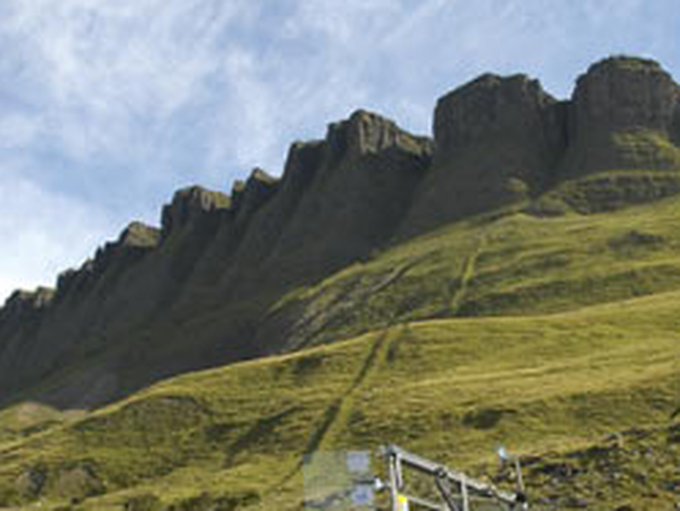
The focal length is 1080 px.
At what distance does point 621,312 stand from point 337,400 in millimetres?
22215

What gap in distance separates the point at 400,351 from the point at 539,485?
48.4m

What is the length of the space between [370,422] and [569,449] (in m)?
21.1

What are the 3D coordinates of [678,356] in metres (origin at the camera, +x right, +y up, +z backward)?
(17.71, -5.26, -55.07)

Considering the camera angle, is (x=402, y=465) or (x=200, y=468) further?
(x=200, y=468)

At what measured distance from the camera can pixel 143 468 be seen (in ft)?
217

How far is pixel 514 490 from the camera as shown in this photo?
5499 mm

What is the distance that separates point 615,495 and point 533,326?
50.8 m

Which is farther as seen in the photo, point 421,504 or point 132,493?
point 132,493

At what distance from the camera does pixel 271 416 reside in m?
68.1

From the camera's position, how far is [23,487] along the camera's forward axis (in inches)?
2582

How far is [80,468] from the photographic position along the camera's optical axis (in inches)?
2685

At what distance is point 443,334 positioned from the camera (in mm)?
78509

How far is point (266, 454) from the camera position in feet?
196

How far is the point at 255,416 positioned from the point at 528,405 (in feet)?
87.6

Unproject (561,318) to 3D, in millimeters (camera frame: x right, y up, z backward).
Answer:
(16031, -4562, -77304)

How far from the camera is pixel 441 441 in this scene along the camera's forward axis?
4576cm

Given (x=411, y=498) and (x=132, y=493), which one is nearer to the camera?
(x=411, y=498)

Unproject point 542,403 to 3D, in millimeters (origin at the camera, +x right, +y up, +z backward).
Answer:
(9002, -6576, -47305)

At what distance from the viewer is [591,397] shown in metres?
46.9

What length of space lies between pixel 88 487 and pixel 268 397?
14.4m
